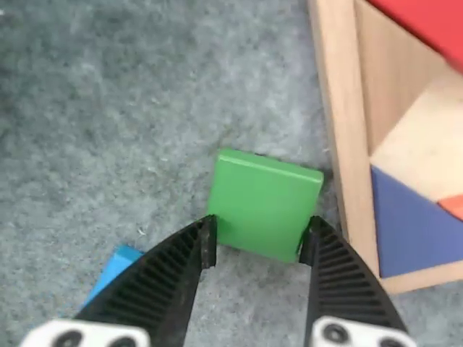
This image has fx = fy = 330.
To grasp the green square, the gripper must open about 1.6 inches.
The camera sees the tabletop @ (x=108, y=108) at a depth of 4.4 inches.
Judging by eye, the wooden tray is 4.4 inches from the camera.
